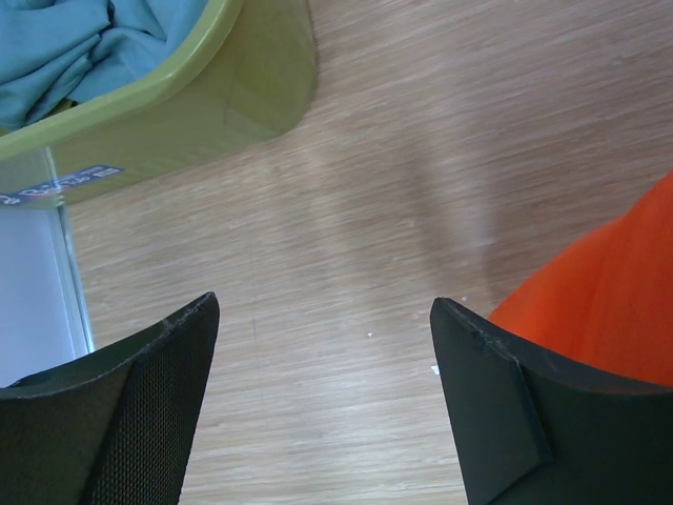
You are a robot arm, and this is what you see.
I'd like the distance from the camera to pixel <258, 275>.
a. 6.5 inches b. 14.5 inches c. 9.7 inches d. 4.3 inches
b
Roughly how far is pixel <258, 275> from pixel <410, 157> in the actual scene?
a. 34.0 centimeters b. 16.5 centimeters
b
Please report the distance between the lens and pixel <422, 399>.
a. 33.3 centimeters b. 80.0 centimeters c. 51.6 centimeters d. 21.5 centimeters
a
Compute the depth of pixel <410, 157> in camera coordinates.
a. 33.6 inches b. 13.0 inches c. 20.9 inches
b
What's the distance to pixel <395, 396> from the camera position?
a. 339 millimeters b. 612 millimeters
a
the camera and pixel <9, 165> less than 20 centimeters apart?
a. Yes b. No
b
